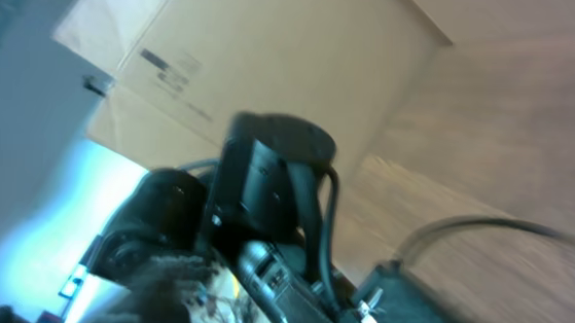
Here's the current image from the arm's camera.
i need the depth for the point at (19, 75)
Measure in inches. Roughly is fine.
It's 127 in away.

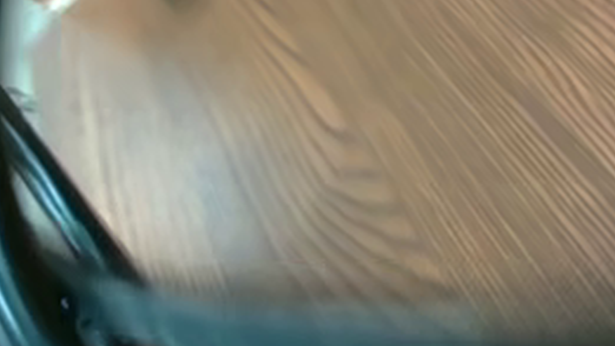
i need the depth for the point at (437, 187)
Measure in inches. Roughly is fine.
It's 17 in away.

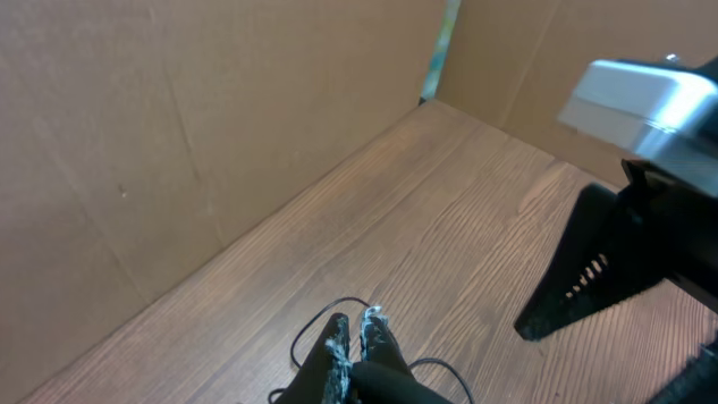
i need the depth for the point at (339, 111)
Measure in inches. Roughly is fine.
It's 30 in away.

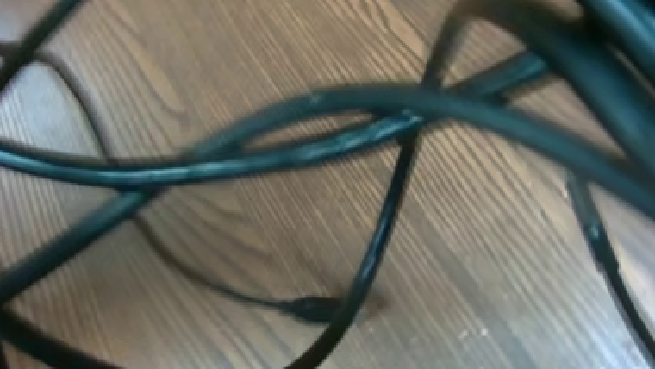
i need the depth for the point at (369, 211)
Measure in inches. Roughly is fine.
It's 13 in away.

